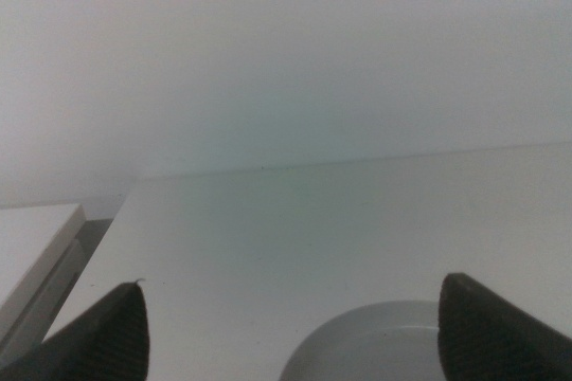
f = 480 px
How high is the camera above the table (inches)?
10.6
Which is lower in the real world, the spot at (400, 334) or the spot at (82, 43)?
spot at (400, 334)
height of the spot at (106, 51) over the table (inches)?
7.0
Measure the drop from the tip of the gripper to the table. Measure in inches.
7.3
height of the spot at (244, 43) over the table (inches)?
6.7
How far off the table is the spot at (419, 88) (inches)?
3.6
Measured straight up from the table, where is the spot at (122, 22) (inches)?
8.2
